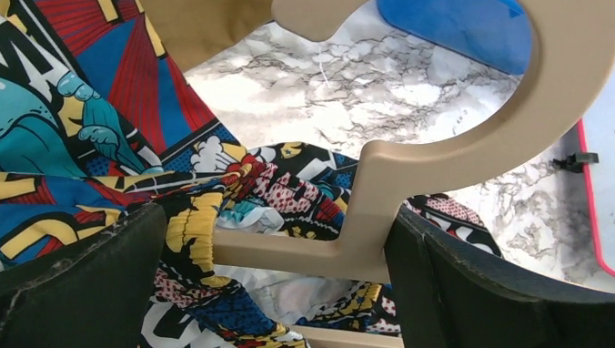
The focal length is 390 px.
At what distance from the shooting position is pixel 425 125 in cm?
43.2

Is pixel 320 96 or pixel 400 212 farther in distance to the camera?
pixel 320 96

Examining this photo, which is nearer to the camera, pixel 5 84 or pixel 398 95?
pixel 5 84

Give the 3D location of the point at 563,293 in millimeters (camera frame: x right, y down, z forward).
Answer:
(44, 20, 68)

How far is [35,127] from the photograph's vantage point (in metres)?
0.21

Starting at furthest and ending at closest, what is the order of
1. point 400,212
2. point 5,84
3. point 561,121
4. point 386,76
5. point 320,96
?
point 386,76 → point 320,96 → point 5,84 → point 400,212 → point 561,121

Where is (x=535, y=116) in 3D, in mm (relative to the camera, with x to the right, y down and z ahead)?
(56, -14, 98)

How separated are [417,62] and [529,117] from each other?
1.198 feet

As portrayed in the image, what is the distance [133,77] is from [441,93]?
0.34m

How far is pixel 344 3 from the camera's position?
0.08m

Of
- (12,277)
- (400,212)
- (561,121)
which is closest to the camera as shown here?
(12,277)

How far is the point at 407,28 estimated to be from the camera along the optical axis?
16.70 inches

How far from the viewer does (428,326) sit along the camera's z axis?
0.336 feet

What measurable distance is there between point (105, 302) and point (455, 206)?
328 mm

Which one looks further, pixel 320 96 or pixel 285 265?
pixel 320 96

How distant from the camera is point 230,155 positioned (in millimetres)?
303

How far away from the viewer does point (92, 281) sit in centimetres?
9.1

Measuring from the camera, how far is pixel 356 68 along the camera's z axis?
393 millimetres

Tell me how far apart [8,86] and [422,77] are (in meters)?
0.38

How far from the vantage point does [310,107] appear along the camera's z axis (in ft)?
1.17

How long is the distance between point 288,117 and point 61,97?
178 mm

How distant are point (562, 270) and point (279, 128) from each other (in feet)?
1.43

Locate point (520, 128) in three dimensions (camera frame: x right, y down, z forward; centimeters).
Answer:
(5.4, -1.1, 10.1)
